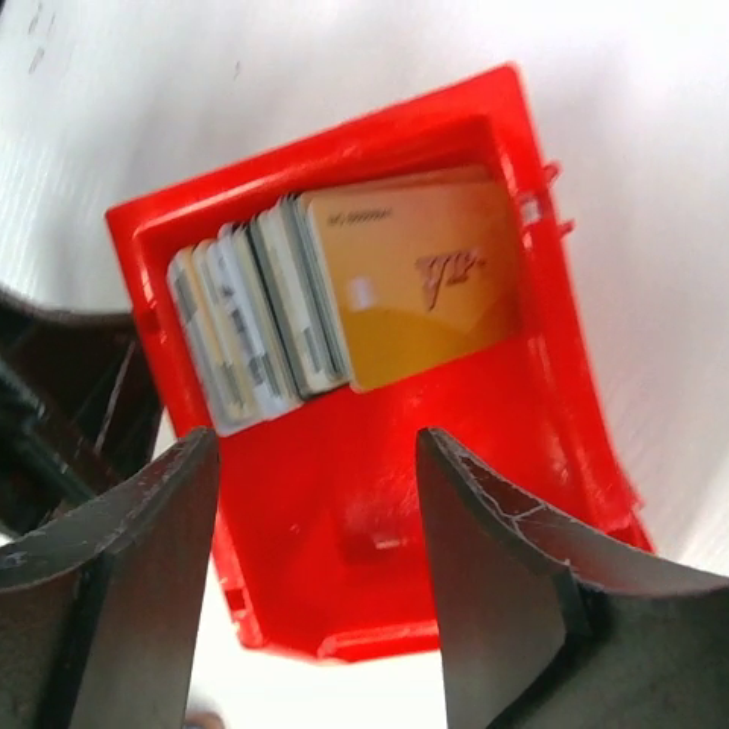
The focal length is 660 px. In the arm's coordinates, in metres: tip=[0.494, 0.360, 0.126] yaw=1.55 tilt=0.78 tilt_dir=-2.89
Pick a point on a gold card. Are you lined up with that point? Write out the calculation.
Gold card: at (416, 243)
Spot straight below the gripper: (389, 371)
Gap right in the image: about 0.017 m
Gap up in the image: about 0.046 m
Image right, in the arm's axes = (cos(yaw), sin(yaw)) = (cos(1.55), sin(1.55)) = (0.021, 1.000)
Image up, in the arm's axes = (-sin(yaw), cos(yaw)) = (-1.000, 0.021)
Move = gap right * image right + gap up * image up = 0.017 * (0.021, 1.000) + 0.046 * (-1.000, 0.021) = (-0.046, 0.018) m
Goal = tip + move = (0.494, 0.360) + (-0.046, 0.018) = (0.448, 0.378) m
Length of the move = sqrt((-0.046)^2 + 0.018^2) = 0.049 m
Lined up (within 0.02 m)? 0.049 >= 0.02, so no
